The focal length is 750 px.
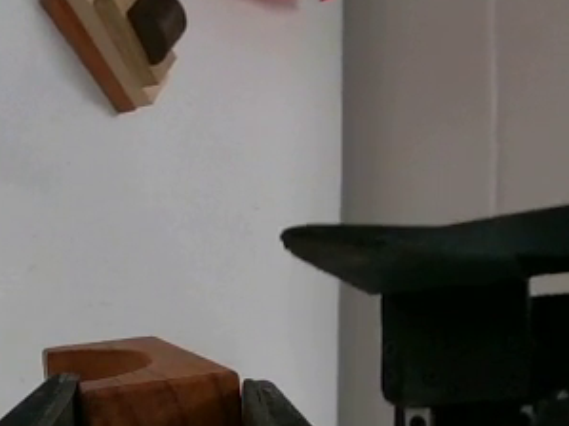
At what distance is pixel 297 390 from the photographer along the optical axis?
70.2cm

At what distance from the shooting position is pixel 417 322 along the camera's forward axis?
0.261m

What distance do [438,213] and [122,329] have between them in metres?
0.445

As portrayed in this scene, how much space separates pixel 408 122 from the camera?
850mm

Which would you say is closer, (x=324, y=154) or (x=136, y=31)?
(x=136, y=31)

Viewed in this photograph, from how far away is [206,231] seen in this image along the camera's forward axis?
575 mm

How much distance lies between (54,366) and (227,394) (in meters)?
0.053

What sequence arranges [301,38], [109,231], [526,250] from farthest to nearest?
[301,38] → [109,231] → [526,250]

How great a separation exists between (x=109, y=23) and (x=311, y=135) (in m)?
0.345

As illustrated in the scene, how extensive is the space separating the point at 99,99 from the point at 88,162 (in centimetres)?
4.2

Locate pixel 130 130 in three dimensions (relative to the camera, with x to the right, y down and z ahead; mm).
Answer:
(-103, -54, 497)

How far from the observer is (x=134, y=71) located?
45.5 cm

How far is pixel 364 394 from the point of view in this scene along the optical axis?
809 mm

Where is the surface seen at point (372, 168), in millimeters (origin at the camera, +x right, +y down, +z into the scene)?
(95, -47, 860)

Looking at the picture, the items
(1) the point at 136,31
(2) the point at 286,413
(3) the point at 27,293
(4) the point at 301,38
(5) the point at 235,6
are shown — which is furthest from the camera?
(4) the point at 301,38

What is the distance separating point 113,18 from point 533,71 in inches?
19.87

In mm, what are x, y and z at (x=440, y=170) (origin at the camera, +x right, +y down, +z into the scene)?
(163, -43, 828)

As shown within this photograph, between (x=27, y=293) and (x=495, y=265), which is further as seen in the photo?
(x=27, y=293)

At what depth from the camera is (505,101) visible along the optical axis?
81.0cm

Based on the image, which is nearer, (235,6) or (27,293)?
(27,293)

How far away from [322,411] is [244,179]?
0.268 m

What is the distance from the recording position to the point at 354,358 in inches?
32.16

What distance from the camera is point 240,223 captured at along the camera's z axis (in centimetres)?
62.1
